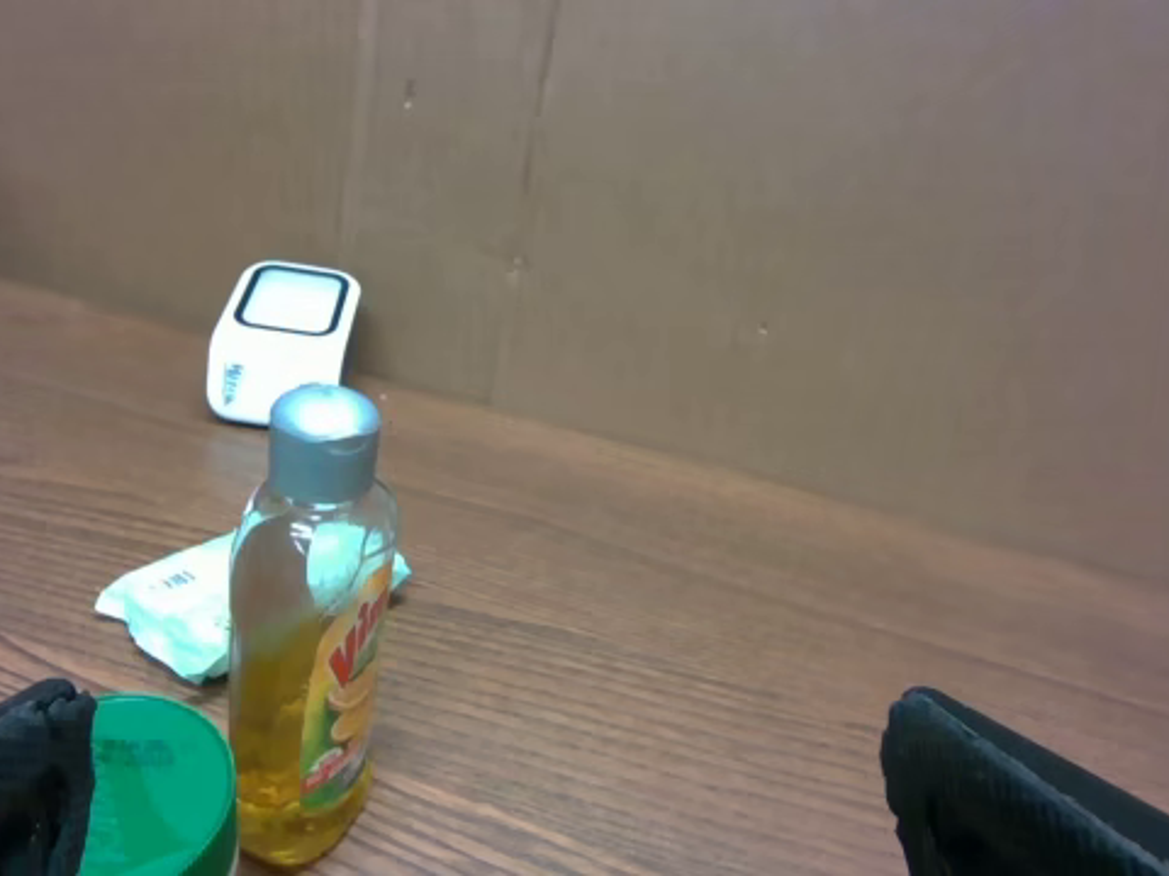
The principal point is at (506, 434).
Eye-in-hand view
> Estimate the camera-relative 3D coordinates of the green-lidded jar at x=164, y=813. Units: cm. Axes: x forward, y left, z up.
(19.0, 8.3, -9.2)
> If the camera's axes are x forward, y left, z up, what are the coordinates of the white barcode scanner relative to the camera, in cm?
(54.8, 15.4, 7.2)
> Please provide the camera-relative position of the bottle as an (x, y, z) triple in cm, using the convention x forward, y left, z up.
(22.4, 5.4, -2.8)
